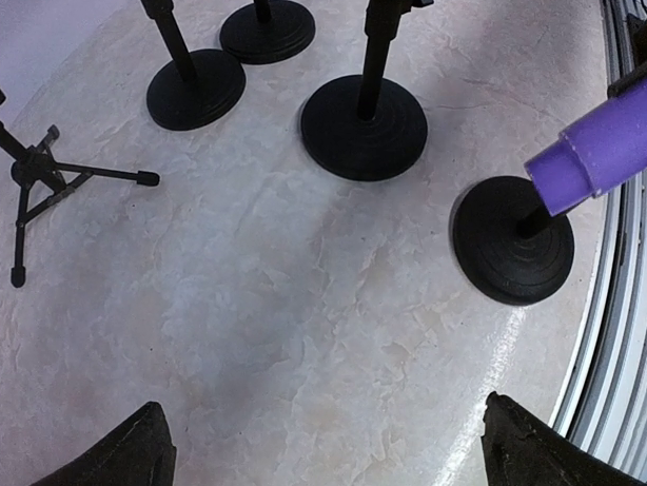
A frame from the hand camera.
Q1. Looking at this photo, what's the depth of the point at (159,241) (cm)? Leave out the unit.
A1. 30.1

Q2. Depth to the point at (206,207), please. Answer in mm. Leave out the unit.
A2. 311

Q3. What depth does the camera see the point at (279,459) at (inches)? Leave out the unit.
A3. 9.4

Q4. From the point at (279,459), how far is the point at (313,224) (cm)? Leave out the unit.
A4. 18.4

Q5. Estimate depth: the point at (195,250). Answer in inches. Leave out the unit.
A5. 11.7

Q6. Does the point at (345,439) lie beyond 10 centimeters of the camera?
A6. yes

